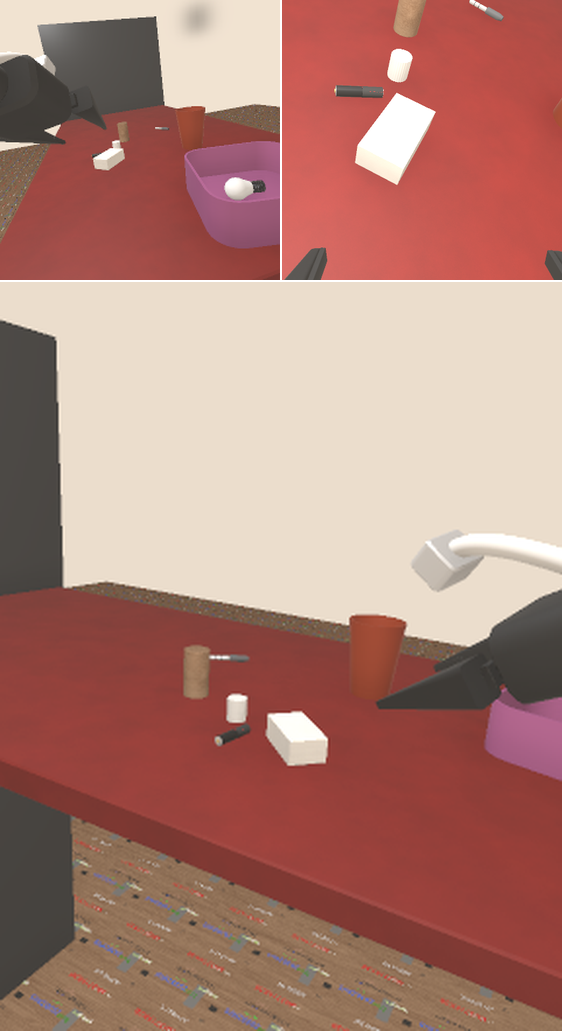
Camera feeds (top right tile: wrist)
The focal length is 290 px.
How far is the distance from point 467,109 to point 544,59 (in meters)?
0.171

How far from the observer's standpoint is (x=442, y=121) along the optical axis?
11.13 inches

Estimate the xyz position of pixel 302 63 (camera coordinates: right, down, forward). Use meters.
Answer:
(-0.119, -0.076, 0.282)

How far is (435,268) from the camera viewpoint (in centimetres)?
19.7

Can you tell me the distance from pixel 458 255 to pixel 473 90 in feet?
0.590

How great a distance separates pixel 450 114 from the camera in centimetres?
29.2

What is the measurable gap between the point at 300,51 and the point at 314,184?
155 millimetres

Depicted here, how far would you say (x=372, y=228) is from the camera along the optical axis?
0.202 m

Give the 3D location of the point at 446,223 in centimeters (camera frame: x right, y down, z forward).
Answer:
(1.9, 6.3, 21.9)

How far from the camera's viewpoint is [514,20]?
17.66 inches

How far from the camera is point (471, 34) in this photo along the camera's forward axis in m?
0.393

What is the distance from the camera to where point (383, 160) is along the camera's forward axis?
0.211 meters

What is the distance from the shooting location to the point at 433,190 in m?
0.234

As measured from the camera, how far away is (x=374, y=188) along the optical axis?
0.725ft

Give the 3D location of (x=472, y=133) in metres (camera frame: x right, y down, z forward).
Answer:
(0.048, -0.006, 0.283)
